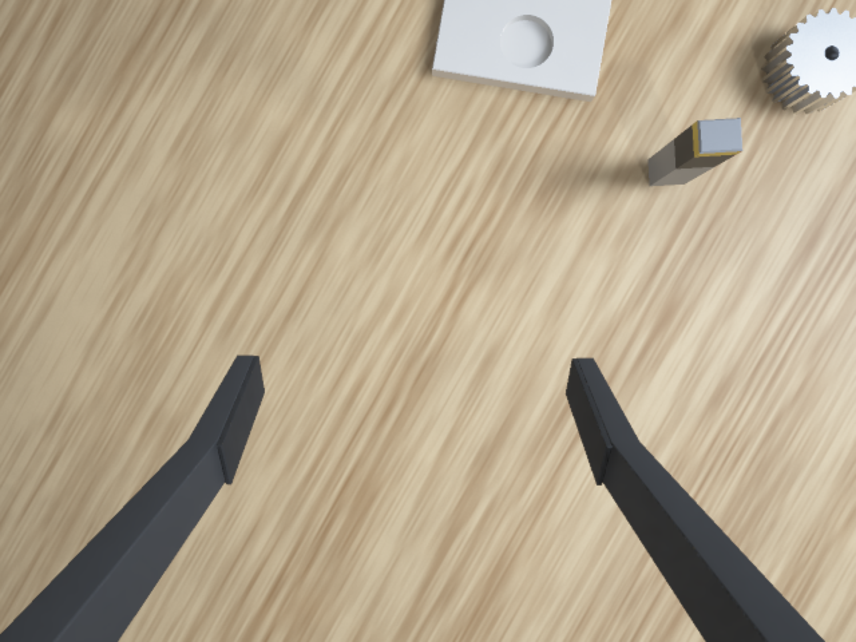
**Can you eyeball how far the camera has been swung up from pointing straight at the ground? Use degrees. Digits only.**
1

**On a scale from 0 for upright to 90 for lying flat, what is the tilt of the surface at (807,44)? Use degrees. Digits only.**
90

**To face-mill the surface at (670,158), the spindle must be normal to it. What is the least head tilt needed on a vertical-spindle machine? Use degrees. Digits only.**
90

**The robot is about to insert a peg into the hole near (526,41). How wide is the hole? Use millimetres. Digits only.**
29

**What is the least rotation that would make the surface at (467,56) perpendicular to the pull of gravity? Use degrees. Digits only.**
0

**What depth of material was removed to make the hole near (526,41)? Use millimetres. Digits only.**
5

